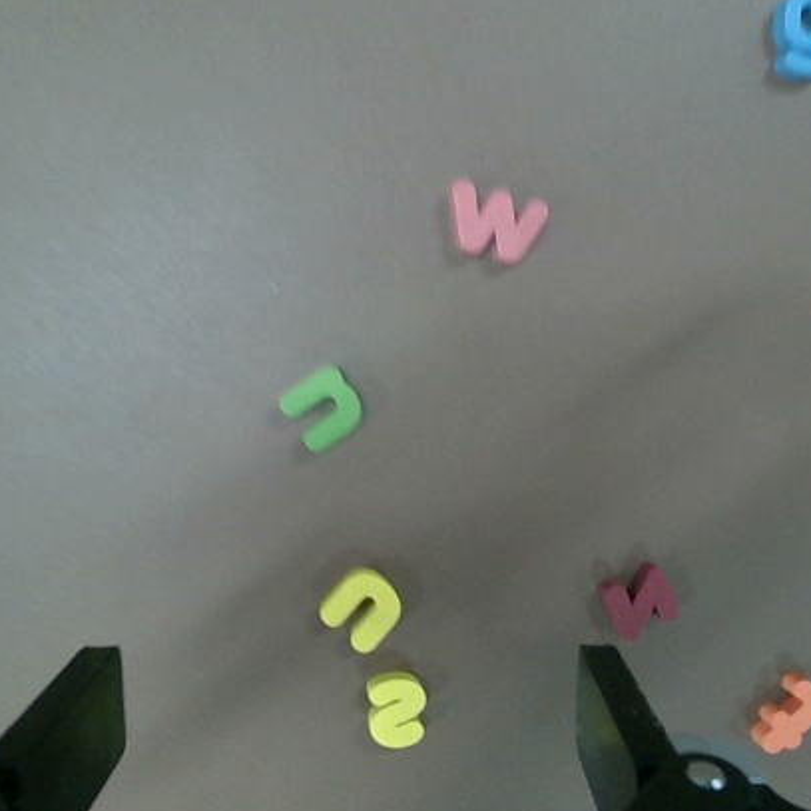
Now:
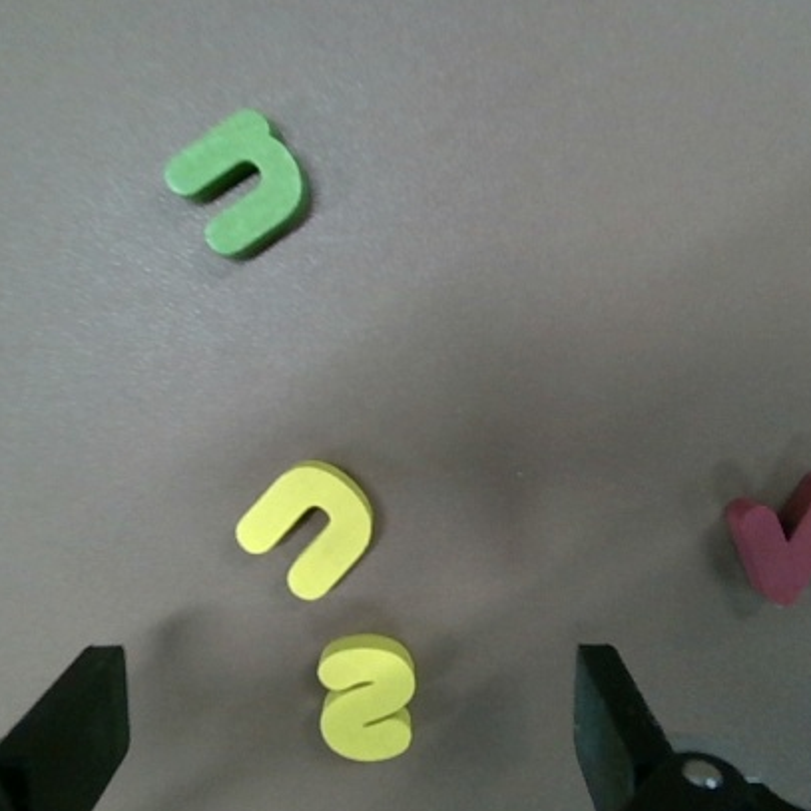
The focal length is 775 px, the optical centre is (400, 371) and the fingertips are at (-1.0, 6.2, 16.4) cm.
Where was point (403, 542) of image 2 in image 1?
[417, 615]
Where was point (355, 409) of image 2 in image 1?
[387, 536]
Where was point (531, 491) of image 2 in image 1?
[490, 580]
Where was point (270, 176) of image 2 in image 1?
[342, 405]
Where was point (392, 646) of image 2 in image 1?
[411, 677]
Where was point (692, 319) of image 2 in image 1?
[579, 477]
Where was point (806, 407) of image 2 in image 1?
[641, 525]
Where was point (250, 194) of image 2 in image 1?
[330, 415]
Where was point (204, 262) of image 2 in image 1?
[298, 452]
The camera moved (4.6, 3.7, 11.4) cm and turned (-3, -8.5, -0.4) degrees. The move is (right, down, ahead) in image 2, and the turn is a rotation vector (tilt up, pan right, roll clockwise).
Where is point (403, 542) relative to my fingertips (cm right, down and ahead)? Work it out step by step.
In image 1: (417, 615)
Lens distortion: small
With the camera's turn undone = (417, 615) rotated by (3, 8.5, 0.4) degrees = (531, 575)
Parallax in x = 531 - 403 = 128 px
Pixels from centre = 531 - 400 = 131 px
Depth = (focal length * move right - pixels from centre * move ahead) / parallax = (775 * 4.6 - 131 * 11.4) / 128 = (3565 - 1493.4) / 128 = 2071.6 / 128 = 16.2 cm
Right of the camera = (x - centre x) * depth / focal length = (403 - 400) * 16.2 / 775 = 0.1 cm
Down from the camera = (y - centre y) * depth / focal length = (542 - 371) * 16.2 / 775 = 3.6 cm
Offset = (right, down, depth) - fingertips = (0.1, 3.6, 16.2) - (-1.0, 6.2, 16.4) = (1.1, -2.6, -0.2) cm
Is that point where the fingertips would close? no
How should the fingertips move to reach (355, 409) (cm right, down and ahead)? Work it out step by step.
In image 1: (387, 536)
Lens distortion: small
With the camera's turn undone = (387, 536) rotated by (3, 8.5, 0.4) degrees = (501, 495)
Parallax in x = 501 - 355 = 146 px
Pixels from centre = 501 - 400 = 101 px
Depth = (focal length * move right - pixels from centre * move ahead) / parallax = (775 * 4.6 - 101 * 11.4) / 146 = (3565 - 1151.4) / 146 = 2413.6 / 146 = 16.5 cm
Right of the camera = (x - centre x) * depth / focal length = (355 - 400) * 16.5 / 775 = -1.0 cm
Down from the camera = (y - centre y) * depth / focal length = (409 - 371) * 16.5 / 775 = 0.8 cm
Offset = (right, down, depth) - fingertips = (-1.0, 0.8, 16.5) - (-1.0, 6.2, 16.4) = (0.0, -5.4, 0.1) cm
Is that point where the fingertips would close? no
